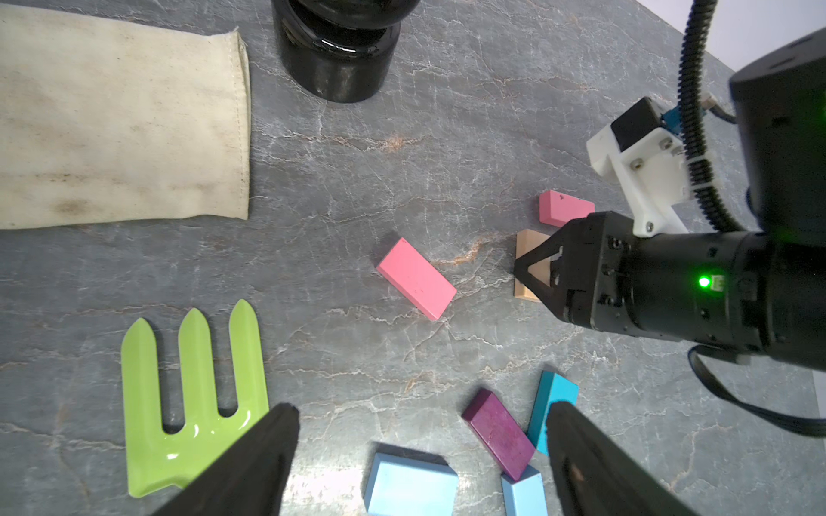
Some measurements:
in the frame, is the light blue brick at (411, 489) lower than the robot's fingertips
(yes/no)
yes
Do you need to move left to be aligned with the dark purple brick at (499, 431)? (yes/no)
no
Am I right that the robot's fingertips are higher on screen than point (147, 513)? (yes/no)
yes
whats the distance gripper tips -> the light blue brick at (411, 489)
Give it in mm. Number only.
140
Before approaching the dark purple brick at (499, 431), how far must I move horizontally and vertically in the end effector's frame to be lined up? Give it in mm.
right by 65, down by 129
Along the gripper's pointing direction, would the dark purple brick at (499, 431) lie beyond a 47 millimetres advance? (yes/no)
yes
